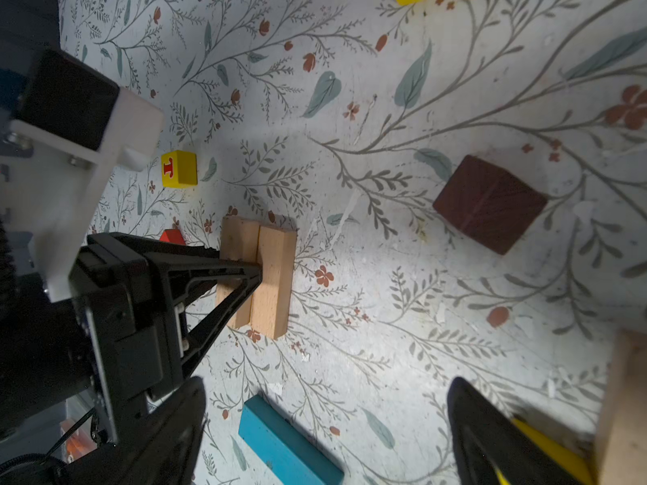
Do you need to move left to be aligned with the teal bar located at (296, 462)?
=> yes
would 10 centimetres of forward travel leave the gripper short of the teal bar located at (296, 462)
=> no
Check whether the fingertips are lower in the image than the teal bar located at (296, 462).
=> no
